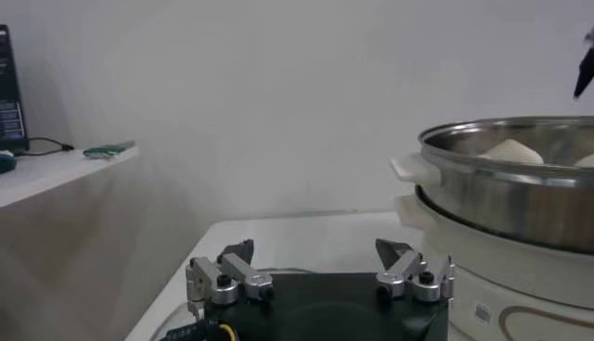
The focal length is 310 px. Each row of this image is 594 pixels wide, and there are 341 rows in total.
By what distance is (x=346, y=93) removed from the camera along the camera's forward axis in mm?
640

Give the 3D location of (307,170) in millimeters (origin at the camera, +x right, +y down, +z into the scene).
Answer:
(18, -8, 693)

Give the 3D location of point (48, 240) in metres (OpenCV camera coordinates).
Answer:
(-0.667, 0.178, 0.801)

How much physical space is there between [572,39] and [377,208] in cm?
49.6

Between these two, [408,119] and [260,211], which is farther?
[260,211]

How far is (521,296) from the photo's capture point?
11.19 inches

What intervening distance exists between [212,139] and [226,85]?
125 millimetres

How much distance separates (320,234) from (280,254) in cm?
10.0

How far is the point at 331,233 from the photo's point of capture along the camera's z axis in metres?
0.620

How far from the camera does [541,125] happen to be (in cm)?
45.0

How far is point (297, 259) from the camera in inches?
21.32

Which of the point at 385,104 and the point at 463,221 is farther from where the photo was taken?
the point at 385,104

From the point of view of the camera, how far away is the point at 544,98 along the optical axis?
0.613m

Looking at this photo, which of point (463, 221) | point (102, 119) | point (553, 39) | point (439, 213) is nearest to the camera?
point (463, 221)

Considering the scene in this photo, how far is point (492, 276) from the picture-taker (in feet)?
0.983

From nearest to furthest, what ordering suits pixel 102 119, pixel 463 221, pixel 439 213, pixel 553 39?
pixel 463 221, pixel 439 213, pixel 553 39, pixel 102 119

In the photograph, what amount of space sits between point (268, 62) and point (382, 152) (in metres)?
0.311

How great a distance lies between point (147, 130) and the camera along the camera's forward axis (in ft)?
2.291

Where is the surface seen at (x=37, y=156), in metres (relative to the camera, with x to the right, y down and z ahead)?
(-0.524, -0.035, 0.602)

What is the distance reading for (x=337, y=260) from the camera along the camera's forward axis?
52.8 centimetres

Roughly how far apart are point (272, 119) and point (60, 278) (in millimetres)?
742

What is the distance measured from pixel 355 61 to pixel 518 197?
444 millimetres
